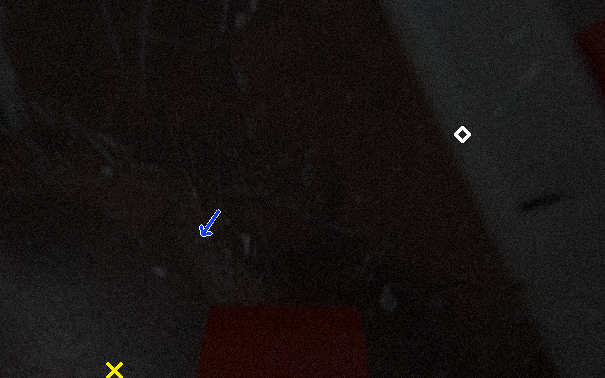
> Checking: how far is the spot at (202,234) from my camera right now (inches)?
5.1 in
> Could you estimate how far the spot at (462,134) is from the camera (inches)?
4.1 in
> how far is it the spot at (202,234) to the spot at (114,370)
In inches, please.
1.7 in
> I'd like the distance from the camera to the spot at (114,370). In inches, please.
5.0 in
